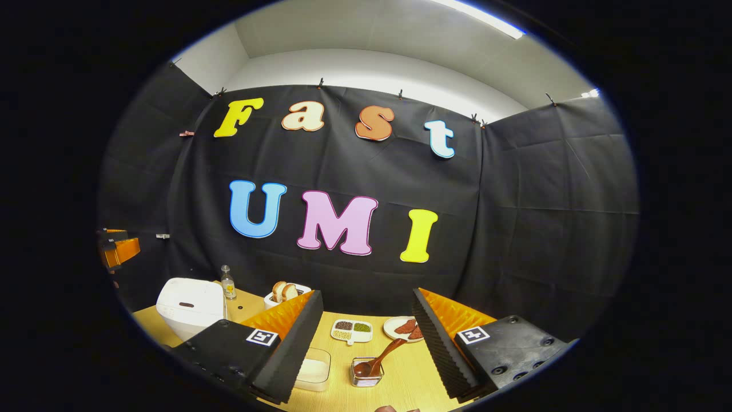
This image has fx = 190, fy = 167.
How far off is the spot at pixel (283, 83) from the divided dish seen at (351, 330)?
1525 millimetres.
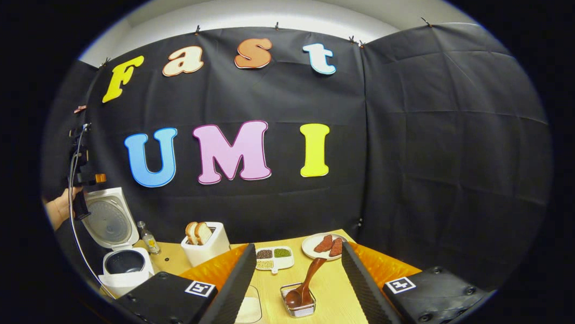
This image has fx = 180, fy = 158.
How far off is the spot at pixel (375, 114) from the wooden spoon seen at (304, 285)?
1076 millimetres.
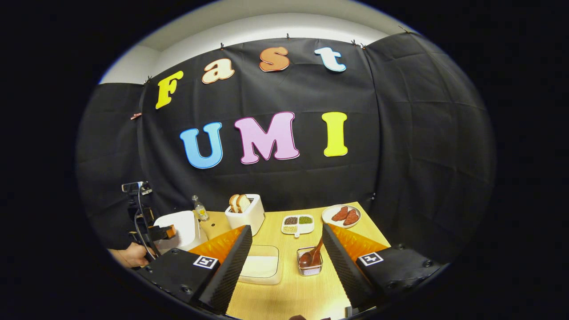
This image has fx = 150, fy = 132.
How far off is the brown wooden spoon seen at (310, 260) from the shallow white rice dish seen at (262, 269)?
185 millimetres.
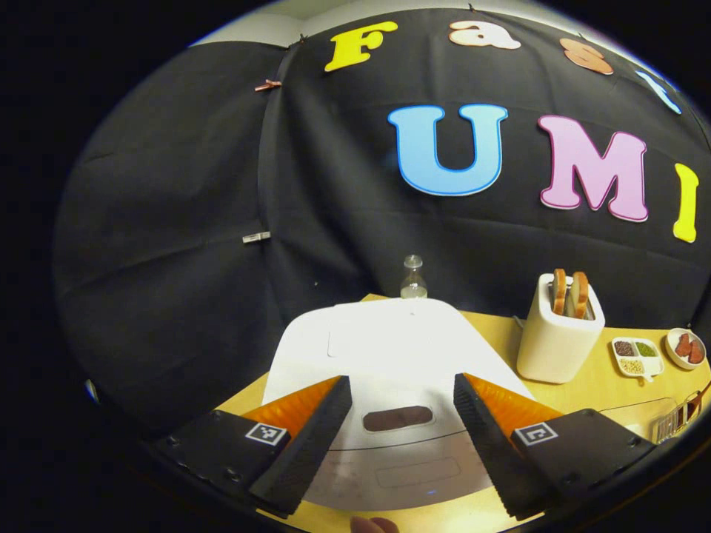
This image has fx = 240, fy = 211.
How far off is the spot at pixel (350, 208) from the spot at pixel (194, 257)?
560 millimetres.
